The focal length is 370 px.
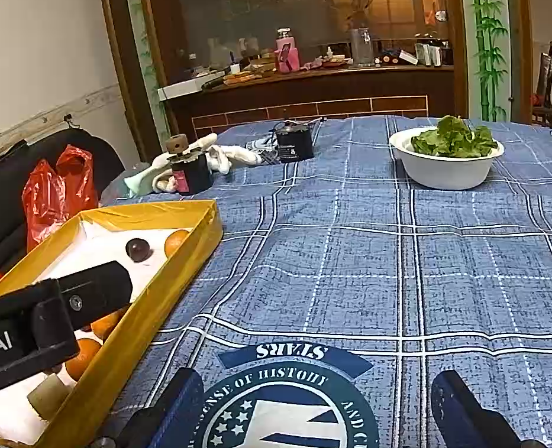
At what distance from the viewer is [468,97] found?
111.7 cm

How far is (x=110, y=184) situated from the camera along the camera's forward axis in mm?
1316

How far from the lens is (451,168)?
1.230ft

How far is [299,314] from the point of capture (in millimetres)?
268

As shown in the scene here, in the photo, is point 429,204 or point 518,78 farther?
point 518,78

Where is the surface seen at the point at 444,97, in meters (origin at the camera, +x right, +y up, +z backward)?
(0.571, 0.463, -1.126)

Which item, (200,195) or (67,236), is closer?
(67,236)

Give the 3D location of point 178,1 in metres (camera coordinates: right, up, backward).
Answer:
(-0.480, 1.069, -1.454)

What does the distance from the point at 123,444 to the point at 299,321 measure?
0.200 m

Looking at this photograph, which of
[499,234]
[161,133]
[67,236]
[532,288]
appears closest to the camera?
[532,288]

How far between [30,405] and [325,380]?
236 mm

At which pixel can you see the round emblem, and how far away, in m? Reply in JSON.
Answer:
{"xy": [277, 445], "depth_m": 0.172}

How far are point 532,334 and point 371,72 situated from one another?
3.814 feet

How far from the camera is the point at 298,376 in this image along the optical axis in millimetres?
214

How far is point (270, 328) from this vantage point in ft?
0.851

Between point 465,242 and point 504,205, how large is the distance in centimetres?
9.7

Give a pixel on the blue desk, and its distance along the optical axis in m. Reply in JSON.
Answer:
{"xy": [529, 282], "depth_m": 0.241}

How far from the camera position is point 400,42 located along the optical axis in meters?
1.201

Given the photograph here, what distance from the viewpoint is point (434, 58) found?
3.491 ft
